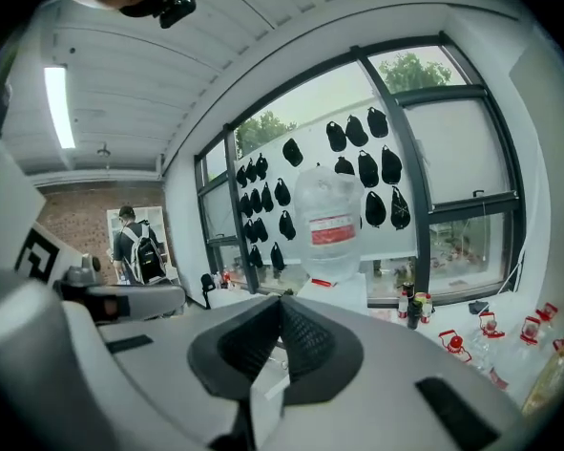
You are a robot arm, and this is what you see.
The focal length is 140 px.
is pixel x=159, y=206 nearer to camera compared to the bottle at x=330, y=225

No

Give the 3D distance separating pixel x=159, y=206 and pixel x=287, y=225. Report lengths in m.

2.626 meters or so.

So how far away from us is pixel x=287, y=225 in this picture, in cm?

135.4 centimeters or so.

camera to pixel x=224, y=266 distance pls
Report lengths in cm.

210.7 centimeters, roughly.

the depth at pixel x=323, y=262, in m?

The depth is 0.557 meters.

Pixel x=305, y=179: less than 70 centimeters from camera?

Yes

